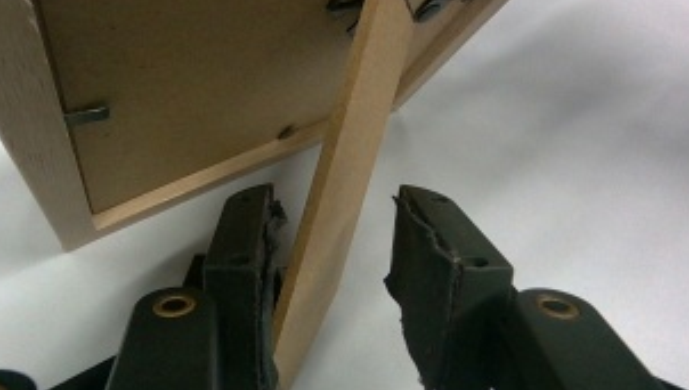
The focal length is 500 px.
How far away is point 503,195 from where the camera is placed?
0.17 m

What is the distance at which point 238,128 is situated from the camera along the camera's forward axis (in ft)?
0.43

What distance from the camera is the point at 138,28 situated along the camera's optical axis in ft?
0.26

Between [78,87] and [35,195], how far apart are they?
2.6 centimetres

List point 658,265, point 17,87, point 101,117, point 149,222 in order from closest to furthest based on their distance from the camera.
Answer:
point 17,87, point 101,117, point 149,222, point 658,265

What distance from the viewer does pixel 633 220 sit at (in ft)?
0.60

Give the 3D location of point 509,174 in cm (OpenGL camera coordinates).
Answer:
(5.7, 0.7, -18.0)

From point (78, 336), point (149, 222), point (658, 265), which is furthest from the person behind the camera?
point (658, 265)

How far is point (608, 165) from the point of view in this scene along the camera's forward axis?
19.4 centimetres

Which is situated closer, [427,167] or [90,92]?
[90,92]

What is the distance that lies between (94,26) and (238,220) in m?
0.04

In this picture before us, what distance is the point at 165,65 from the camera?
9.0cm

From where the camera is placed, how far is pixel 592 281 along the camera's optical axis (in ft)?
0.54

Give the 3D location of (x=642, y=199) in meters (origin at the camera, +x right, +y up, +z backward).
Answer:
(0.105, -0.002, -0.188)

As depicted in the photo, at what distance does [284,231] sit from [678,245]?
0.14m

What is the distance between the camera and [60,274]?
0.405ft

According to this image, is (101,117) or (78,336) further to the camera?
(78,336)

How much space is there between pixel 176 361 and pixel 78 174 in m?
0.06

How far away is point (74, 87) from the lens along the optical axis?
0.08 metres

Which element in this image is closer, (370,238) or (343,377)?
(343,377)

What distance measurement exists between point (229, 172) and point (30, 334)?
0.220 feet

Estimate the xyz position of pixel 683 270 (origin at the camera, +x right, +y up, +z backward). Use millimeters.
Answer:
(111, -25, -174)

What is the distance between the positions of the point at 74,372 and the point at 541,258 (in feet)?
0.46
